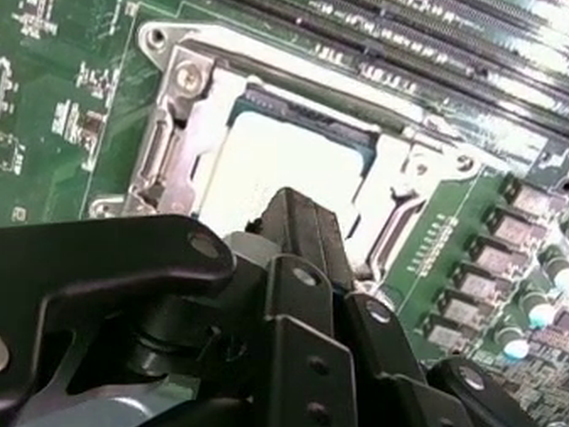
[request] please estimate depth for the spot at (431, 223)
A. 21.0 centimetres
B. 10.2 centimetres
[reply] A
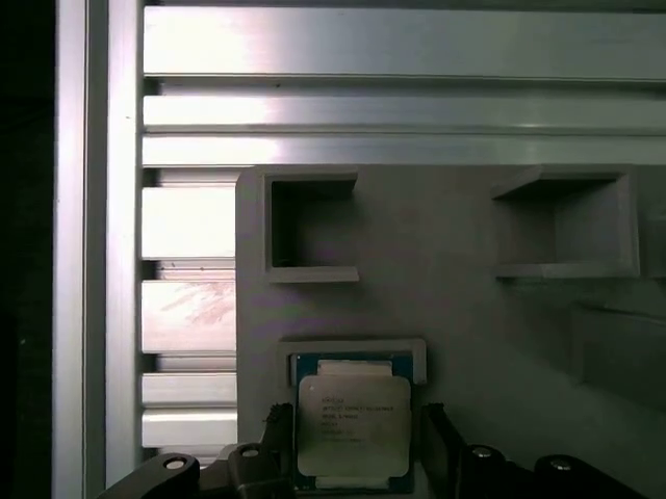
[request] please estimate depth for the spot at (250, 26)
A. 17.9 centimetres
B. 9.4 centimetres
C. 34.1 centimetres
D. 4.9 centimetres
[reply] A
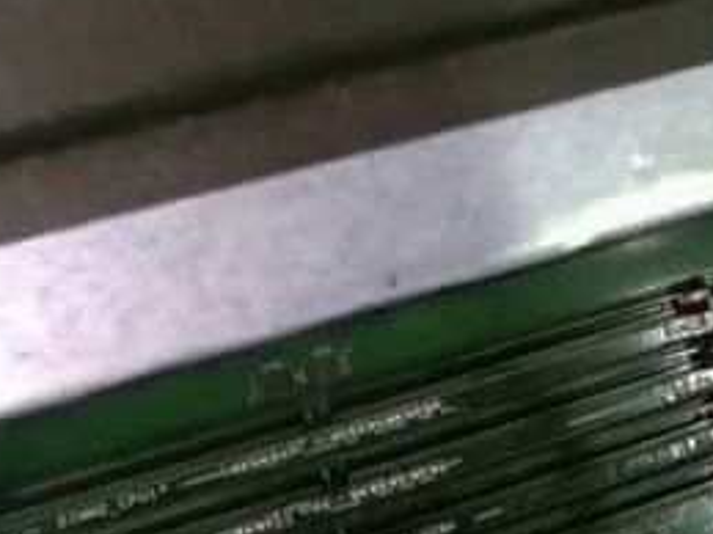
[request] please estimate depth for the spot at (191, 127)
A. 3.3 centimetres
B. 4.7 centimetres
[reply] B
